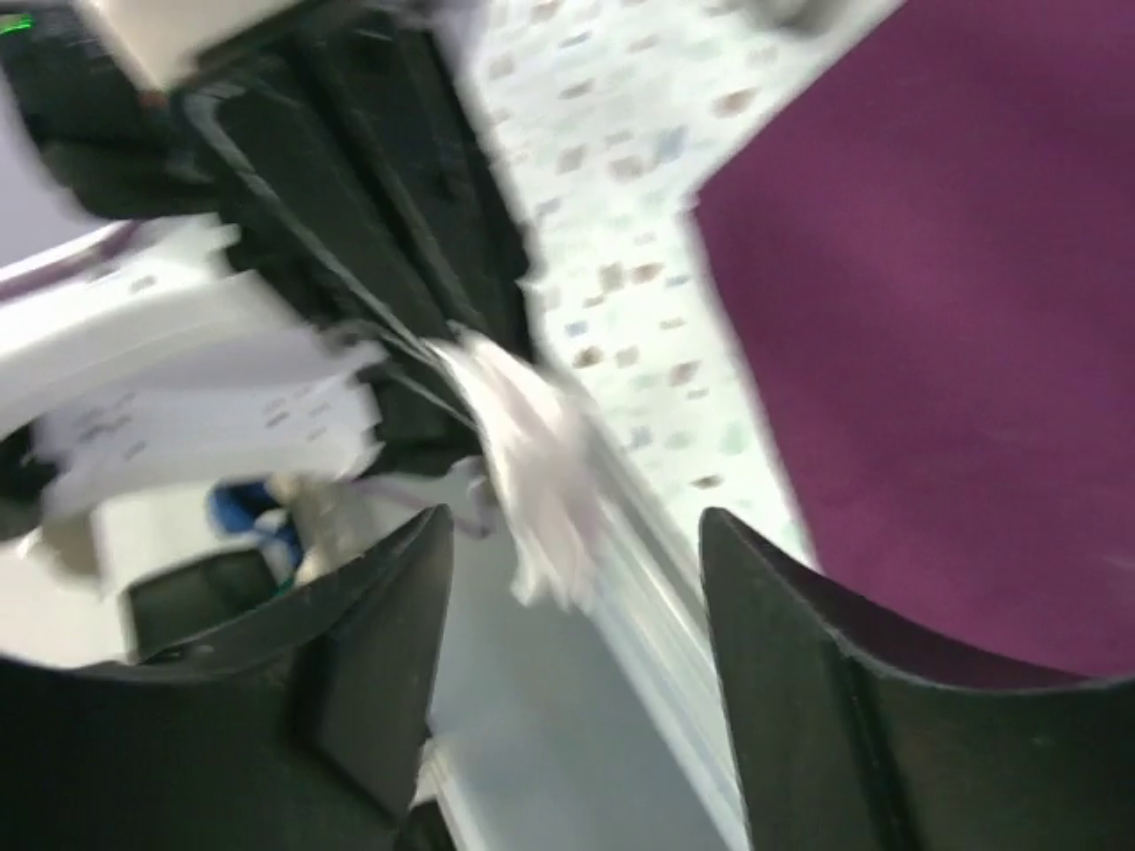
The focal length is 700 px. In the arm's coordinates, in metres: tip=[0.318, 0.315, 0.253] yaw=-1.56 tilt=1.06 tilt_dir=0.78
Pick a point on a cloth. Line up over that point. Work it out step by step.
Cloth: pixel (940, 320)
Going straight down, the gripper lands at: (1011, 408)
Error right in the picture ≈ -0.034 m
Error up in the picture ≈ 0.036 m
Picture right, in the arm's axes = (cos(yaw), sin(yaw)) = (cos(-1.56), sin(-1.56)) = (0.011, -1.000)
Picture up, in the arm's axes = (-sin(yaw), cos(yaw)) = (1.000, 0.011)
Move = error right × picture right + error up × picture up = -0.034 × (0.011, -1.000) + 0.036 × (1.000, 0.011) = (0.036, 0.034) m
Target = tip + move = (0.318, 0.315) + (0.036, 0.034) = (0.354, 0.349) m
Length of the move = √(0.036² + 0.034²) = 0.050 m
Lined up already (within 0.02 m)? 0.050 ≥ 0.02, so no
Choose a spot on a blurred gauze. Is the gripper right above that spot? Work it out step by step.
Blurred gauze: pixel (532, 461)
Going straight down, the gripper lands at: (1011, 408)
Error right in the picture ≈ -0.022 m
Error up in the picture ≈ 0.008 m (as if seen from straight overhead; perspective puts the point's pixel below the landing spot)
Picture right, in the arm's axes = (cos(yaw), sin(yaw)) = (cos(-1.56), sin(-1.56)) = (0.011, -1.000)
Picture up, in the arm's axes = (-sin(yaw), cos(yaw)) = (1.000, 0.011)
Move = error right × picture right + error up × picture up = -0.022 × (0.011, -1.000) + 0.008 × (1.000, 0.011) = (0.008, 0.022) m
Target = tip + move = (0.318, 0.315) + (0.008, 0.022) = (0.326, 0.337) m
Length of the move = √(0.008² + 0.022²) = 0.023 m
Lined up (within 0.02 m)? 0.023 ≥ 0.02, so no
